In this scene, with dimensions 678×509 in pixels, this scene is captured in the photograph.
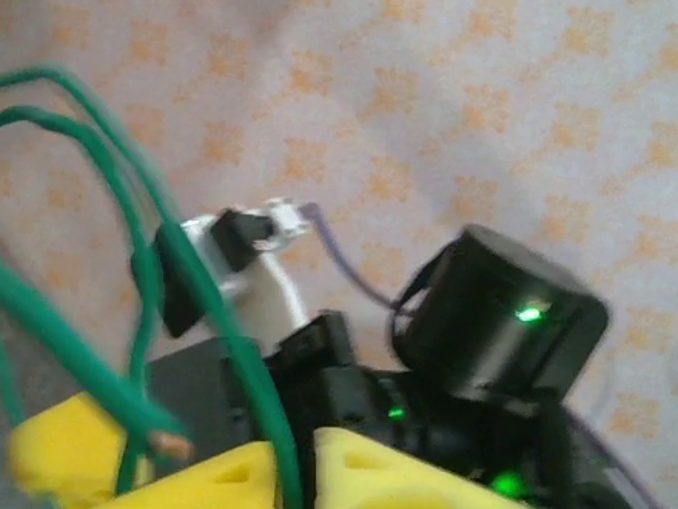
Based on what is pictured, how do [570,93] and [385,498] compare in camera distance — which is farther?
[570,93]

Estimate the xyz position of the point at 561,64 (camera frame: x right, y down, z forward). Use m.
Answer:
(0.230, -0.197, 0.637)

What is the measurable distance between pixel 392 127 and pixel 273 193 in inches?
5.85

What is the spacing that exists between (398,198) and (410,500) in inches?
23.71

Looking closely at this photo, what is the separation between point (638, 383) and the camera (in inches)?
26.52

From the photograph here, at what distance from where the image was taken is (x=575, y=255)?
2.170 ft

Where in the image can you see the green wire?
(42, 315)

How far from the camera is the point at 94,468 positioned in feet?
0.549

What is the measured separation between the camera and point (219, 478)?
0.251 ft

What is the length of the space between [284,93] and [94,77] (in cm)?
22.2

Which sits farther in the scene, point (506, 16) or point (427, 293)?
point (506, 16)

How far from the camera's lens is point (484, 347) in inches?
9.32

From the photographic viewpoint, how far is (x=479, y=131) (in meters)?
0.651

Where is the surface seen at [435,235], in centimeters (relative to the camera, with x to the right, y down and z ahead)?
(10.4, -2.1, 66.7)

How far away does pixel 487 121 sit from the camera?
0.649 m

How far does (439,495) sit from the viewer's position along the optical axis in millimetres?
72

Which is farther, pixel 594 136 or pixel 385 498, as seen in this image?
pixel 594 136

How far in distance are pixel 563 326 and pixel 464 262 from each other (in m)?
0.044
